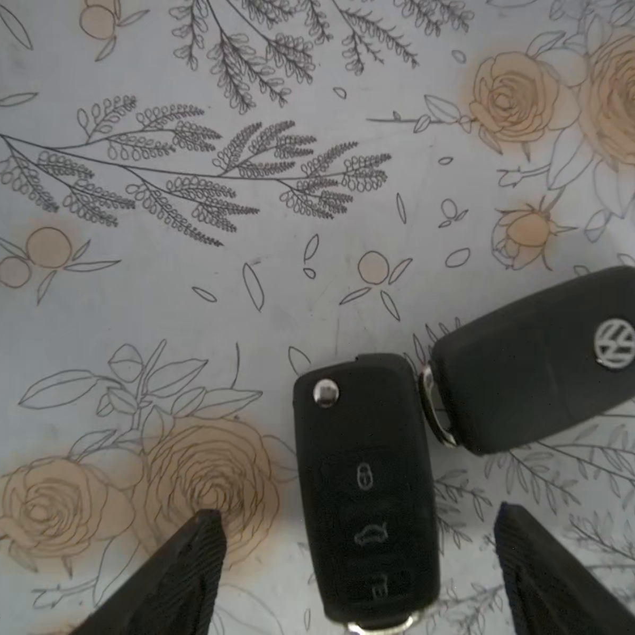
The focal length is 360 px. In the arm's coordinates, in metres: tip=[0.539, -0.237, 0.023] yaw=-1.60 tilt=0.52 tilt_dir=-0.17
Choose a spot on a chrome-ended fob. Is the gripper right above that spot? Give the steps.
Chrome-ended fob: pixel (360, 422)
Spot straight below the gripper: (353, 522)
Gap right in the picture ≈ 0.001 m
Gap up in the picture ≈ 0.026 m
Picture right, in the arm's axes = (cos(yaw), sin(yaw)) = (cos(-1.60), sin(-1.60)) = (-0.029, -1.000)
Picture up, in the arm's axes = (-sin(yaw), cos(yaw)) = (1.000, -0.029)
Move = gap right * picture right + gap up * picture up = 0.001 * (-0.029, -1.000) + 0.026 * (1.000, -0.029) = (0.026, -0.002) m
Goal = tip + move = (0.539, -0.237) + (0.026, -0.002) = (0.565, -0.239) m
Distance to move = sqrt(0.026^2 + (-0.002)^2) = 0.026 m
Lined up (within 0.02 m)? 0.026 >= 0.02, so no
